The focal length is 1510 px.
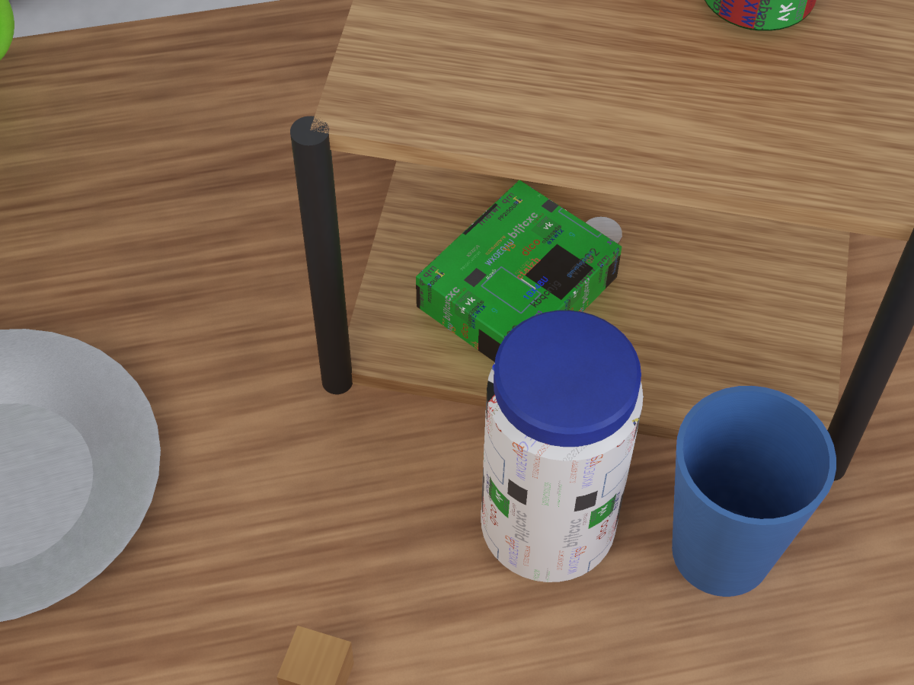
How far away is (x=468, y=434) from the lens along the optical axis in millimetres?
802

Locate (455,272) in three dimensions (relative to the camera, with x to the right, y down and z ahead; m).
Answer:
(-0.001, -0.038, 0.810)

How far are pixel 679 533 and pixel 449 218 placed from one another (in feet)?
0.80

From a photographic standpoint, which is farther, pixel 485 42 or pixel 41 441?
pixel 41 441

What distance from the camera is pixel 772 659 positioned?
734mm

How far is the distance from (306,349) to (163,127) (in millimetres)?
187

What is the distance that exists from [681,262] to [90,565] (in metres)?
0.36

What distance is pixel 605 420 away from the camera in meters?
0.63

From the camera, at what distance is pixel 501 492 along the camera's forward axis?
27.44 inches

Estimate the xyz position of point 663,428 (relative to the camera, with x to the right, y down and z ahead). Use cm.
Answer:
(10.8, 4.5, 79.4)

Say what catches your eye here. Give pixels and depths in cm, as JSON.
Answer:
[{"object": "jar", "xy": [558, 443], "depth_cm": 63.9}, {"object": "cup", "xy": [748, 477], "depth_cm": 75.0}]

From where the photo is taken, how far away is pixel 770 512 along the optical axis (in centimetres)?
75.3

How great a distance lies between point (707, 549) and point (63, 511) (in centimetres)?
32.4

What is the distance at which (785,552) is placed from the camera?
766 mm

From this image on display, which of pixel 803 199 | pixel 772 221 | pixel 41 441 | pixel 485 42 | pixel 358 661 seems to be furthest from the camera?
pixel 772 221

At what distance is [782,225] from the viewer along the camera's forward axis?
2.845 ft

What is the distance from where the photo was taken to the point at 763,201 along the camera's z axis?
63.0 centimetres

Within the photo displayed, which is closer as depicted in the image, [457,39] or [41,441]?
[457,39]
